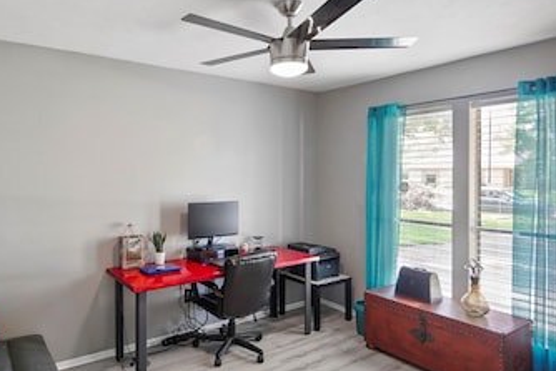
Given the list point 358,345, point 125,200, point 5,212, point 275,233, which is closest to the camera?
point 5,212

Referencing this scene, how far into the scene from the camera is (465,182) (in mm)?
3609

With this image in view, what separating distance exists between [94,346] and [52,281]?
26.0 inches

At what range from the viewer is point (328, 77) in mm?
3912

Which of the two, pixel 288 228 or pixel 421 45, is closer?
pixel 421 45

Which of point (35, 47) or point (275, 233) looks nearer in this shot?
point (35, 47)

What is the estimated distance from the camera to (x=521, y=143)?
10.6ft

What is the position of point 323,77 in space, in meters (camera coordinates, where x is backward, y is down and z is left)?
(-3.90, -1.07, -0.38)

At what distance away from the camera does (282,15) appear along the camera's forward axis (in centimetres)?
227

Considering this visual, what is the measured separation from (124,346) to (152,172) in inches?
58.1

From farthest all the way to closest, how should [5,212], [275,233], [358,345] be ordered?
[275,233]
[358,345]
[5,212]

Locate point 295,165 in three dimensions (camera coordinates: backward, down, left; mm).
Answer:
(-4466, -235, -130)

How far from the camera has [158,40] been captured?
2561 millimetres

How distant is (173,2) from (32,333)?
99.0 inches

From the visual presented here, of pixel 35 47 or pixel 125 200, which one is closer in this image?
pixel 35 47

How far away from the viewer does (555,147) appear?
10.2 ft

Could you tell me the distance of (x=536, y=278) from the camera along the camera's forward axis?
10.5 ft

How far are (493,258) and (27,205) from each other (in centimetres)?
365

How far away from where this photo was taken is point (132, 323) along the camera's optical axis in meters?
3.08

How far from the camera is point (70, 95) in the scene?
2.66m

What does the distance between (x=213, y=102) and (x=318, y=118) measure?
1.47 metres

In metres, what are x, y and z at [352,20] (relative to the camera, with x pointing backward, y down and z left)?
(-2.49, -1.02, -0.41)

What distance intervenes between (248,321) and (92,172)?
7.32 ft
